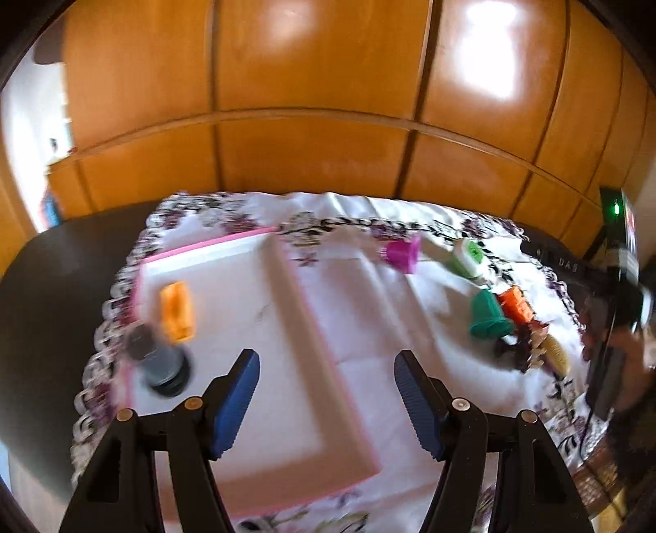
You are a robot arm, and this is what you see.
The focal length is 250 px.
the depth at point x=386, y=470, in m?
Roughly 0.170 m from the viewpoint.
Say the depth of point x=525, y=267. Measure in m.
Somewhere near 0.399 m.
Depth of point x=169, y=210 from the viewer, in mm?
About 392 mm.
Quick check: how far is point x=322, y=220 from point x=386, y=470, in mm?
Somewhere around 352 mm.
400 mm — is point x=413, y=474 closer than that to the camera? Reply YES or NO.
YES
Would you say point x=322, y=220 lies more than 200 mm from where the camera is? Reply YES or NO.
YES
